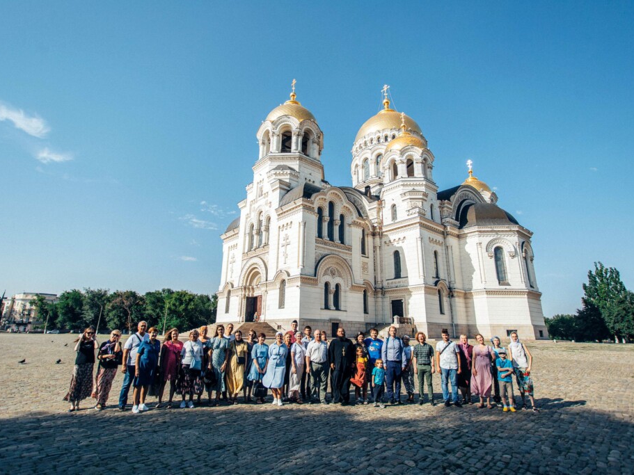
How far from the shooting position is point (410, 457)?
446 cm

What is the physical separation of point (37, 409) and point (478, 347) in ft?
28.6

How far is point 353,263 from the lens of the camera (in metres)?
25.5

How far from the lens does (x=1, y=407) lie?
6.57 m

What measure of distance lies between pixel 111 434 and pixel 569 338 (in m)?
67.6

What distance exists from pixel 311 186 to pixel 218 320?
12727mm

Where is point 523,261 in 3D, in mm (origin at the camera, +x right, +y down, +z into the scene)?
(15812, 1789, 26774)

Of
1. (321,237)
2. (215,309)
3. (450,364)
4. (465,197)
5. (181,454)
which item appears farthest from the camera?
(215,309)

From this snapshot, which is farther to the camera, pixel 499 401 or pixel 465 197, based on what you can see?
pixel 465 197

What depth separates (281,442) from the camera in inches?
198

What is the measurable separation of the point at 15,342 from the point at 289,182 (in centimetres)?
2206

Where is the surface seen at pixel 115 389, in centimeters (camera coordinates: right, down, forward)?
(-496, 374, 868)

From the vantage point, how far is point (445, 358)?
7460mm

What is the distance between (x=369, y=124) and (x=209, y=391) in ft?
113

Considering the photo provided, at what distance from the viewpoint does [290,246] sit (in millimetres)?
23213

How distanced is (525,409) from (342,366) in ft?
12.1

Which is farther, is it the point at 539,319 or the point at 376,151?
the point at 376,151

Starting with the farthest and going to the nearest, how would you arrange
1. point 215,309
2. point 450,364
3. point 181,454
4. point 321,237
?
point 215,309 → point 321,237 → point 450,364 → point 181,454

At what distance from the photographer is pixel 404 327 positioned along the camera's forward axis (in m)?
23.1

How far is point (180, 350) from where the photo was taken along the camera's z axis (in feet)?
24.8

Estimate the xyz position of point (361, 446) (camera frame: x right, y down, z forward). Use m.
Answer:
(0.62, 2.91, 4.90)

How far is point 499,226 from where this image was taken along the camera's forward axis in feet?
89.2

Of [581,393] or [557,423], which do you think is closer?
[557,423]
